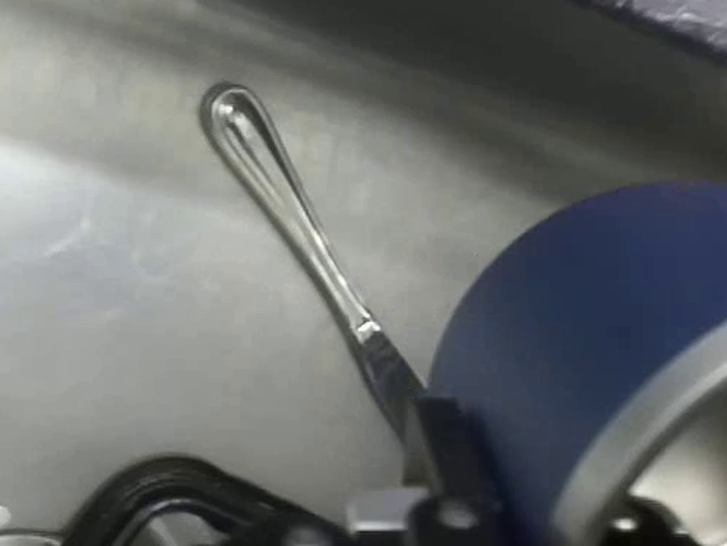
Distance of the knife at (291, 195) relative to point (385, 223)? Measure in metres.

0.041 m

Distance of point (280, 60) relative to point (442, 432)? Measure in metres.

0.271 m

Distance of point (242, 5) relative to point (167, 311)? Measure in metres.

0.116 m

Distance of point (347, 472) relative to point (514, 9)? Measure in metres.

0.207 m

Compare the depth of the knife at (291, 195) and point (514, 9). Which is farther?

the knife at (291, 195)

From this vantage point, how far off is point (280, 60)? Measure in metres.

0.404 m

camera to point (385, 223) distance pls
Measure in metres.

0.429 m

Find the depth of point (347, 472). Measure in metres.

0.439 m

